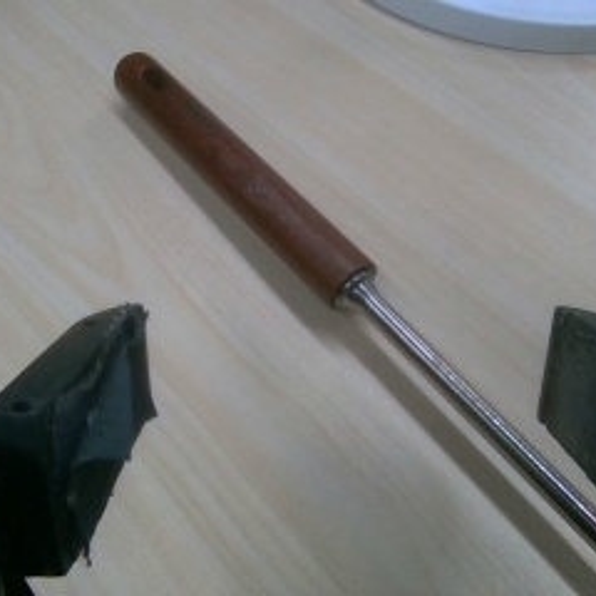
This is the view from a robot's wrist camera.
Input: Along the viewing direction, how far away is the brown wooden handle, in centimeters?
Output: 14.5 cm.
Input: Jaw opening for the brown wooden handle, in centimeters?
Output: 1.6 cm.
